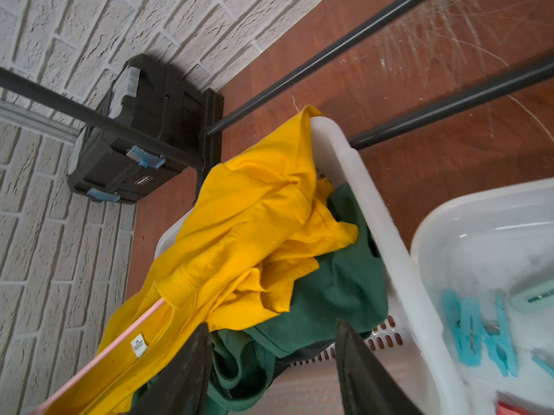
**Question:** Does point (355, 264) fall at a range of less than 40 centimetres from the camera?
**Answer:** yes

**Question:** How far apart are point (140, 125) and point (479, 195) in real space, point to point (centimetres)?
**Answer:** Around 52.4 centimetres.

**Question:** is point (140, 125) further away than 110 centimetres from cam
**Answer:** no

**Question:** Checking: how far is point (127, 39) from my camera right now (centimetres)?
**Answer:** 49.8 centimetres.

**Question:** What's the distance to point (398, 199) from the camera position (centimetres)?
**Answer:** Maybe 27.5 centimetres.

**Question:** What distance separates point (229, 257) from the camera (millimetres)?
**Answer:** Approximately 209 millimetres.

